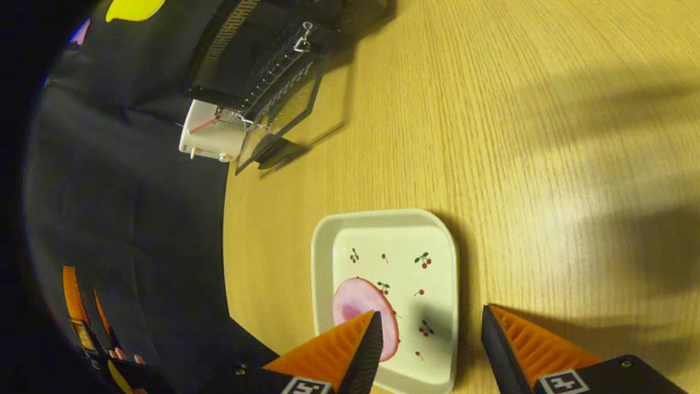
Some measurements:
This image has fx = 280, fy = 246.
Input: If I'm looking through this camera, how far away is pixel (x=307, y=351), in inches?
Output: About 4.0 inches.
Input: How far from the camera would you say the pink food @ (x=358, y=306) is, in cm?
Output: About 20.0 centimetres.
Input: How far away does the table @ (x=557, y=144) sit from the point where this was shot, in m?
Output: About 0.108 metres.
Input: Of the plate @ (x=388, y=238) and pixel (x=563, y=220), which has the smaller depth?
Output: Pixel (x=563, y=220).
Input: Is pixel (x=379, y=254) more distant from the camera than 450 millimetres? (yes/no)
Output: No.
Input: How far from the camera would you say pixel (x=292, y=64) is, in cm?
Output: About 31.7 centimetres.
